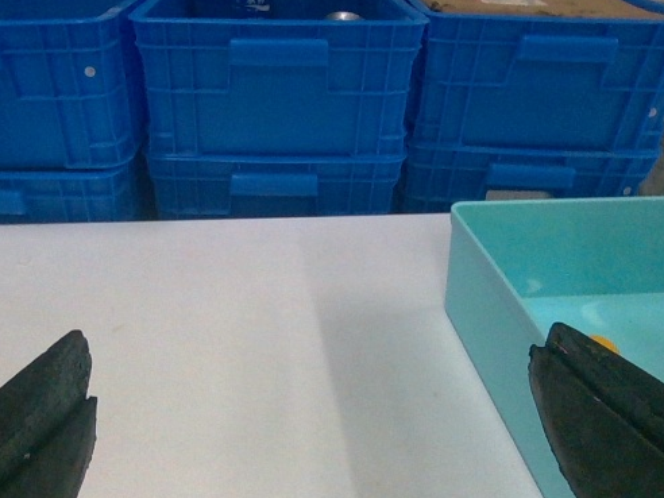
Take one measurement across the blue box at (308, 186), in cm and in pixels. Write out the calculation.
True span ≈ 29.2 cm
Opposite edges: (154, 186), (393, 186)
Span in the image = 393 - 154 = 239 px
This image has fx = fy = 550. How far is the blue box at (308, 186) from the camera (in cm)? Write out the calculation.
Distance from the camera = focal length × true span / span in the image = 550 × 29.2 / 239 = 67.2 cm
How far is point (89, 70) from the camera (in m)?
0.545
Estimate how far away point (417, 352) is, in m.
0.439
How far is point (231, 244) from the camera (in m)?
0.574
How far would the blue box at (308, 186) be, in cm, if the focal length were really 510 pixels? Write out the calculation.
Distance from the camera = focal length × true span / span in the image = 510 × 29.2 / 239 = 62.3 cm
